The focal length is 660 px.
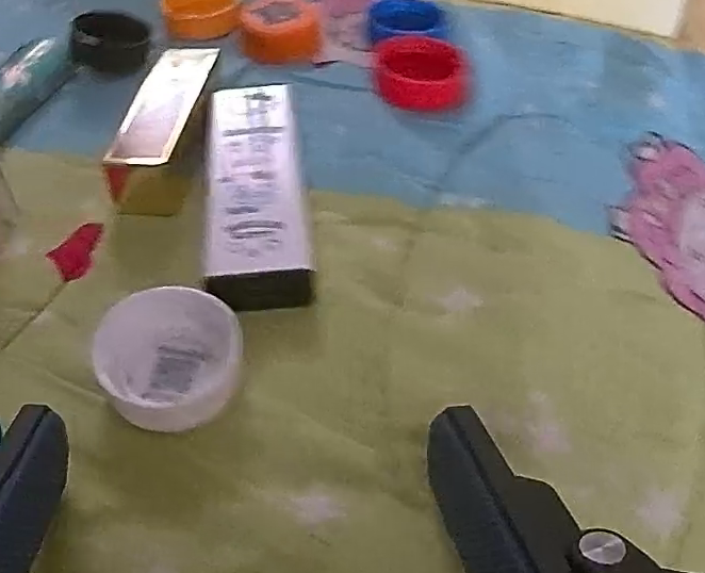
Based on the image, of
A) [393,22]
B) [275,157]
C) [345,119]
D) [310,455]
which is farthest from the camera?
[393,22]

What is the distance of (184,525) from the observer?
11.6cm

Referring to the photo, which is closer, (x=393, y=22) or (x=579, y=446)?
(x=579, y=446)

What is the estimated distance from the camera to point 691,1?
0.286 m

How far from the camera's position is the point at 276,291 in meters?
0.147

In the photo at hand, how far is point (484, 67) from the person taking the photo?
0.222 m

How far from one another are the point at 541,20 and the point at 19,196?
21.0 centimetres

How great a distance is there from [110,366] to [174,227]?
5.0 cm

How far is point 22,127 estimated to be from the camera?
19.3 cm

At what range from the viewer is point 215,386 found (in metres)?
0.126

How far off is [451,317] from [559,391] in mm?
31

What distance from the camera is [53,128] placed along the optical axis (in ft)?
0.637

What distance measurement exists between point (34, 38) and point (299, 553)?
0.730ft

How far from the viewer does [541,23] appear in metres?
0.247

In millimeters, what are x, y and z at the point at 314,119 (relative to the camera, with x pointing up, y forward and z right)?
(51, 196, -11)

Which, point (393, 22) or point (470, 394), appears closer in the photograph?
point (470, 394)

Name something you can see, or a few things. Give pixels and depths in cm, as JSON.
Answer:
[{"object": "white cap", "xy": [168, 355], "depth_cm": 13.8}]

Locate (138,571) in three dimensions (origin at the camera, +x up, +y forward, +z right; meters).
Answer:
(-0.054, 0.109, -0.038)
